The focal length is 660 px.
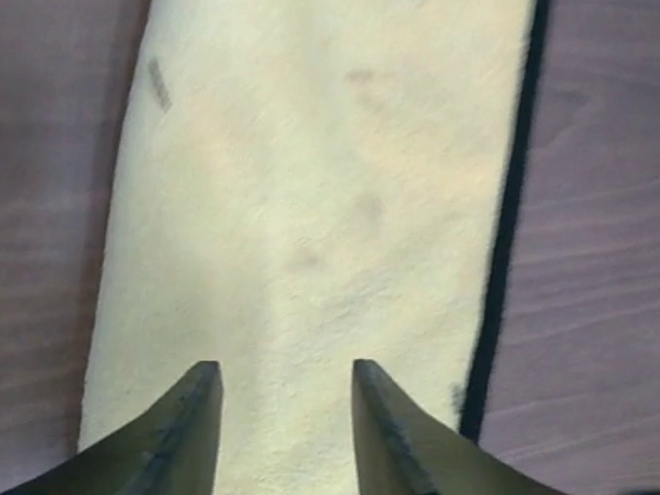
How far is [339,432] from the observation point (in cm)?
21.5

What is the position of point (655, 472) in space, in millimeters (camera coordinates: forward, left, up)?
(299, -149, -103)

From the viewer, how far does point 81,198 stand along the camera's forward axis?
0.580 ft

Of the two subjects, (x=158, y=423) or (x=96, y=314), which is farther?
(x=96, y=314)

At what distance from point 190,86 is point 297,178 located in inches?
1.68

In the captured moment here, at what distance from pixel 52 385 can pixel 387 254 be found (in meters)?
0.114

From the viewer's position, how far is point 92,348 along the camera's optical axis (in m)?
0.178

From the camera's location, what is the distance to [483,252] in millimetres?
244

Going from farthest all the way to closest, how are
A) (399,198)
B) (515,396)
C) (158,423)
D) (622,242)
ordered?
1. (622,242)
2. (515,396)
3. (399,198)
4. (158,423)

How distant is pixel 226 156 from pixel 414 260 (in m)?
0.076

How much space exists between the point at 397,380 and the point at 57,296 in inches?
4.58

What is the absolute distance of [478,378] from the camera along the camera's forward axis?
0.242 meters

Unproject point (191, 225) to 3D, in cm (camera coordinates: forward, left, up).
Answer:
(19.0, 4.1, 0.7)

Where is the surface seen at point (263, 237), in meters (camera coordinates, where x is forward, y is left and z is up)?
(0.201, 0.021, 0.003)

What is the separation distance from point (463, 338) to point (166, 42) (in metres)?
0.141

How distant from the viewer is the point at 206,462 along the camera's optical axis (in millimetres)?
118

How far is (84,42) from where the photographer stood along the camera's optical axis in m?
0.177

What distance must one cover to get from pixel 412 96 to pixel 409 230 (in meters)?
0.045

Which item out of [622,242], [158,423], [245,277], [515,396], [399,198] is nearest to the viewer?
[158,423]

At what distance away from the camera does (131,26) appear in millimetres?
183

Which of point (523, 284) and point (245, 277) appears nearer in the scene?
point (245, 277)

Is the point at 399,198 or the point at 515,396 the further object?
the point at 515,396

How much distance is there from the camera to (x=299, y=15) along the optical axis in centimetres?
20.7
